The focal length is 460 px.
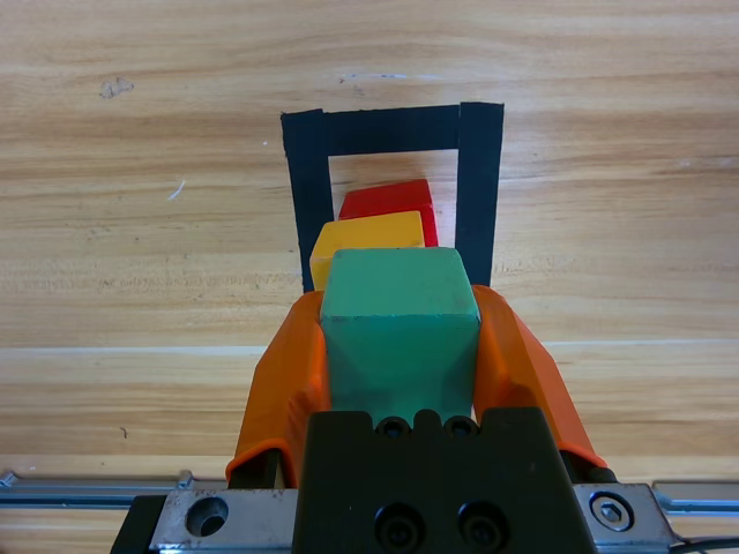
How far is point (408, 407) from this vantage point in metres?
0.125

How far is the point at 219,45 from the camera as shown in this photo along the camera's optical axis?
0.655ft

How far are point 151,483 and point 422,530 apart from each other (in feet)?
1.080

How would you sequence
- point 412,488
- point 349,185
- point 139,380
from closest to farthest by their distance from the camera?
point 412,488 < point 349,185 < point 139,380

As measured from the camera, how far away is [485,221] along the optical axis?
23.0 cm

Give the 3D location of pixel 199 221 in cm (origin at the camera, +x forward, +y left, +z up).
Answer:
(23.7, 8.9, 3.1)

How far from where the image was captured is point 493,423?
3.01 inches

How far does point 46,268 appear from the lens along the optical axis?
0.835 ft

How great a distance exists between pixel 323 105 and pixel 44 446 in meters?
0.309

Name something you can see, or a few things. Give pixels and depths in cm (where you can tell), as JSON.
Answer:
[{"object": "green cube", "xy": [397, 329], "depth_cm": 11.3}, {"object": "yellow cube", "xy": [364, 241]}]

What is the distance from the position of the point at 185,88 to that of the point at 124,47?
3.0 centimetres

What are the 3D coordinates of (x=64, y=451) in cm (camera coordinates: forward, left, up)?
(32.0, 21.7, -12.2)

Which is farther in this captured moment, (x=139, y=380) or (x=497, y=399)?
(x=139, y=380)

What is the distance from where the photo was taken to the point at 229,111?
8.34 inches

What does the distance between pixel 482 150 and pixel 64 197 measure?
215 mm

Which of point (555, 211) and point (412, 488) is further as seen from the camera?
point (555, 211)

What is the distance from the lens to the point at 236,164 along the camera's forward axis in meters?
0.223

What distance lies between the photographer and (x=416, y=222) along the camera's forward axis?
0.575 feet
